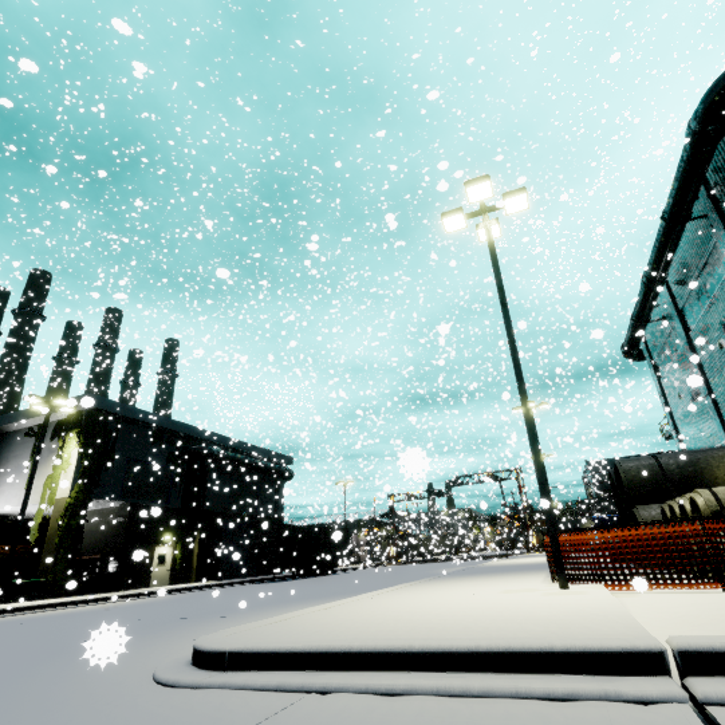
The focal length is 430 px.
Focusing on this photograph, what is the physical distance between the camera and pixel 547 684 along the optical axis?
3.29m

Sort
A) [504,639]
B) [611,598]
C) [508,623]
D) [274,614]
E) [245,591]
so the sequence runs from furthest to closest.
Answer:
[245,591] > [274,614] > [611,598] > [508,623] > [504,639]

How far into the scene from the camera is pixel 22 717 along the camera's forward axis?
13.0ft

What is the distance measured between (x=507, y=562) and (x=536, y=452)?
19450mm

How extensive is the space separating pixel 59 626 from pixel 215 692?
34.7ft

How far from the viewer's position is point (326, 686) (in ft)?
12.7

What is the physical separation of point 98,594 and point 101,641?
2779 centimetres

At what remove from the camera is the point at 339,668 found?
14.0ft

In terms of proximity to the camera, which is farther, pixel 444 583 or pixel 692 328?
pixel 692 328

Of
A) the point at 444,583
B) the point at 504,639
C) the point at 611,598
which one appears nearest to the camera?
the point at 504,639

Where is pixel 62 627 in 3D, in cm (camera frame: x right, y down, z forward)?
(-757, 674, 1126)

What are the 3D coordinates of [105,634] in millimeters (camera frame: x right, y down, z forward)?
(-1221, 1300, 2109)

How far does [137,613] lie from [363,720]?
13.8 m

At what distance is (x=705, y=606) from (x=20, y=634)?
14173 millimetres

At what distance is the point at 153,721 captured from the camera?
11.5 feet

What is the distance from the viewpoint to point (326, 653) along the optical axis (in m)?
4.36

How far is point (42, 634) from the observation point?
10175 mm

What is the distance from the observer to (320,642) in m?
4.53

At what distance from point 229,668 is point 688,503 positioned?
1046 centimetres

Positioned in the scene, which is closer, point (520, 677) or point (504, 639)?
point (520, 677)

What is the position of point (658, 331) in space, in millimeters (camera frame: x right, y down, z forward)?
(19953, -2068, 27793)

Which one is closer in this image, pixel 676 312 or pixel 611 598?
pixel 611 598

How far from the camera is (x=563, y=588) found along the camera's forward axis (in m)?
8.21
